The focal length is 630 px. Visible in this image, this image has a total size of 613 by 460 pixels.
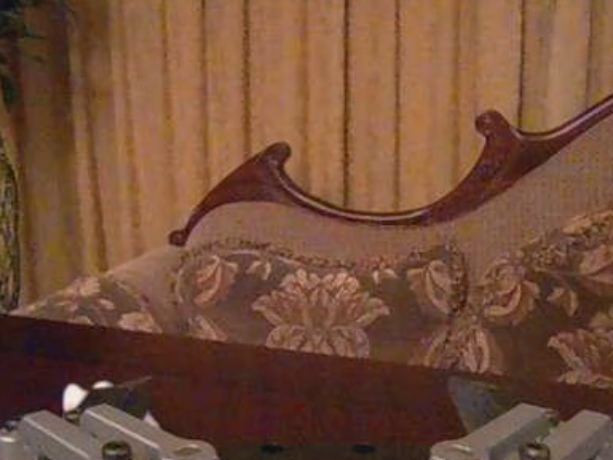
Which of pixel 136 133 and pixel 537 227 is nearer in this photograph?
pixel 537 227

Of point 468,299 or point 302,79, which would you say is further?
point 302,79

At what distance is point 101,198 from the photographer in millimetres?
2540

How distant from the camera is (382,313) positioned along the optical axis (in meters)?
1.43

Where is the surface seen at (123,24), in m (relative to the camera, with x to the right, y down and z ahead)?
(-0.697, -0.783, 2.358)

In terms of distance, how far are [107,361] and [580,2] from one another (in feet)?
6.13

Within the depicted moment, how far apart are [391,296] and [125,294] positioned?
2.034ft

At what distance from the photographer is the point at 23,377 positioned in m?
0.48

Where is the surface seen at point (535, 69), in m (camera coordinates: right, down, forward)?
(0.708, -0.497, 1.982)

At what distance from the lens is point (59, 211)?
260.0 centimetres

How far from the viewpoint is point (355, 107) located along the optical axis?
2.18 metres

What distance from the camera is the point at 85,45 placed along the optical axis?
2.42 metres

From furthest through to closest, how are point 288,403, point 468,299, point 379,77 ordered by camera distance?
point 379,77 > point 468,299 > point 288,403

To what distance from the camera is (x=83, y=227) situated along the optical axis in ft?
8.39

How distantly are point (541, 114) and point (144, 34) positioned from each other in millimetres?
1442

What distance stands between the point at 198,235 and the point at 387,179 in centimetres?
74.4

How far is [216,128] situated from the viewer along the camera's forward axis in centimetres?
235.1
